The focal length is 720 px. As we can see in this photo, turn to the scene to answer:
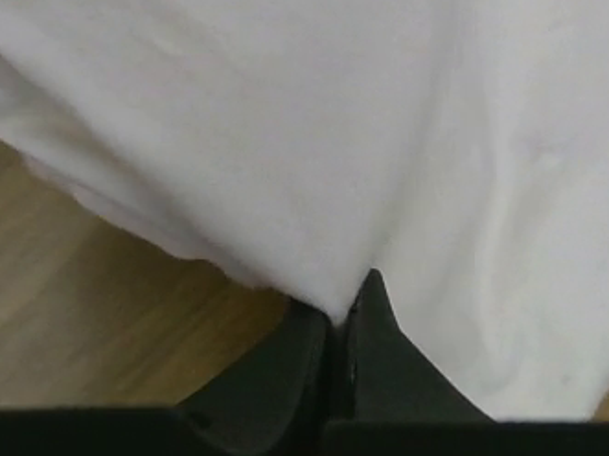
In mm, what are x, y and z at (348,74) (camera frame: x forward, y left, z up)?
(160, -10, 34)

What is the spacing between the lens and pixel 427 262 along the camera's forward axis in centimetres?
17.0

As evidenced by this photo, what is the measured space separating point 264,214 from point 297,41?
43 millimetres

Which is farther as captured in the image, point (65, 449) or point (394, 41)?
point (394, 41)

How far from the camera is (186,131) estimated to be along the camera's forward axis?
0.457 feet

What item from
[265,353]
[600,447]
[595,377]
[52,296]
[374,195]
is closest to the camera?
[600,447]

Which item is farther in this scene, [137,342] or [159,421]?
[137,342]

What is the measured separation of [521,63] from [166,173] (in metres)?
0.108

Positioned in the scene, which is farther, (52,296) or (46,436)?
(52,296)

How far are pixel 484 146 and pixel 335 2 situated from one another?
2.07 inches

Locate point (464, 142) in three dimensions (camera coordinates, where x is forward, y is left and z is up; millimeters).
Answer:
(178, -41, 22)

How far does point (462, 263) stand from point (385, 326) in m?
0.070

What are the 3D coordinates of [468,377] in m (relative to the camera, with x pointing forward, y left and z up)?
(0.174, -0.040, -0.036)

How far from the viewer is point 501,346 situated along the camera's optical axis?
0.579 ft

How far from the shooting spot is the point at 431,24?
176 mm

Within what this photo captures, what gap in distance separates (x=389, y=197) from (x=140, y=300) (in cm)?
11.2

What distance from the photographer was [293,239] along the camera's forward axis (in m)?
0.138

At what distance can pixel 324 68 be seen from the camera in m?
0.158

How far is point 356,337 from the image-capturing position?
0.105 metres

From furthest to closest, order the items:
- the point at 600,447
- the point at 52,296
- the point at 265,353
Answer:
the point at 52,296 > the point at 265,353 > the point at 600,447

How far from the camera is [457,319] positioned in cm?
17.3

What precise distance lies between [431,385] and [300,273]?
0.052 meters

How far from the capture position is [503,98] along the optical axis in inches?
7.33
